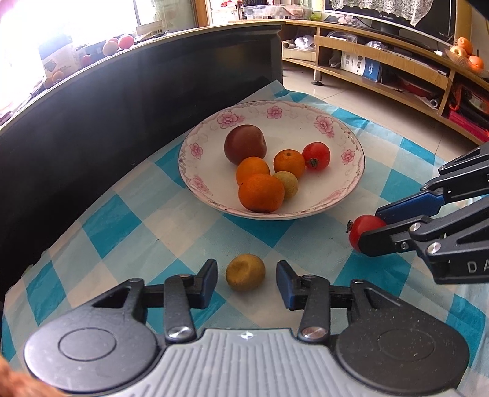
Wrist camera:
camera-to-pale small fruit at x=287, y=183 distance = 18.6 cm
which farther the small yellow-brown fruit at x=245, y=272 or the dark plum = the dark plum
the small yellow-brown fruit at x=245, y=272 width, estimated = 2.9 cm
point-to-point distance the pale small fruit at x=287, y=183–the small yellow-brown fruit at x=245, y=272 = 8.1 cm
